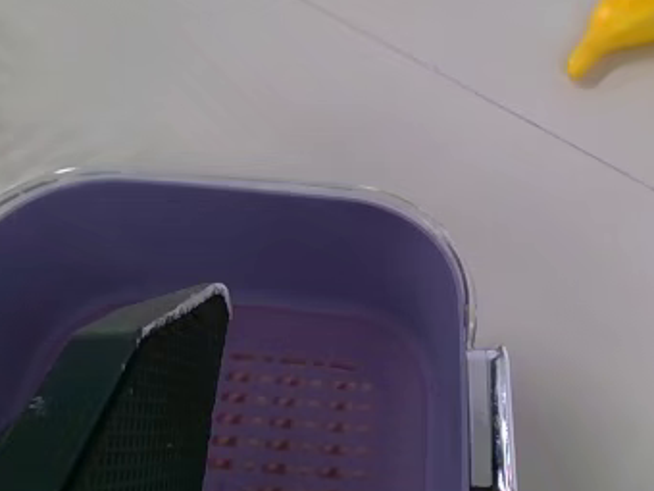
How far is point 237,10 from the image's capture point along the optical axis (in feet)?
1.365

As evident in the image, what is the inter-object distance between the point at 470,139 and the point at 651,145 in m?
0.086

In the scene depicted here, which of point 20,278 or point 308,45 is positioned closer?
point 20,278

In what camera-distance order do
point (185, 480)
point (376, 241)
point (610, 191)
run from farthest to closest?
1. point (610, 191)
2. point (376, 241)
3. point (185, 480)

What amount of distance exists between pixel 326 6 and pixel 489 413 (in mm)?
293

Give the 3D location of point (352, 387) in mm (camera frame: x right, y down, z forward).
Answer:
(9, 47, 249)

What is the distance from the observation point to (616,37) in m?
0.378

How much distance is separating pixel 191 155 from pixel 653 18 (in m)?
0.249

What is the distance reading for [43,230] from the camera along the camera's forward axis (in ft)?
0.773

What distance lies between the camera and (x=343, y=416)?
24.5cm

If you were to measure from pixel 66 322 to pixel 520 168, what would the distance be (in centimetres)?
19.8

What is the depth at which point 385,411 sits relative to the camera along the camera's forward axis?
9.58 inches

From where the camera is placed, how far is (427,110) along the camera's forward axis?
36.2 centimetres

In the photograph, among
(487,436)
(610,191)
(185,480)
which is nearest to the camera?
(185,480)

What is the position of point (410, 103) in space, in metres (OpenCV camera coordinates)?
(0.041, -0.069, 0.366)

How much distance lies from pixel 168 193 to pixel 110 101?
150mm

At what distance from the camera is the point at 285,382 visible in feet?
0.832

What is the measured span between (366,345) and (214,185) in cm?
7.2

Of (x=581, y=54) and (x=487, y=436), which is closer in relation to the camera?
(x=487, y=436)

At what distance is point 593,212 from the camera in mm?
318

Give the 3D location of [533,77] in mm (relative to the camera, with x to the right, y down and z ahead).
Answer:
(105, -85, 375)

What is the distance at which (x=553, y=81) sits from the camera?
37.3 centimetres
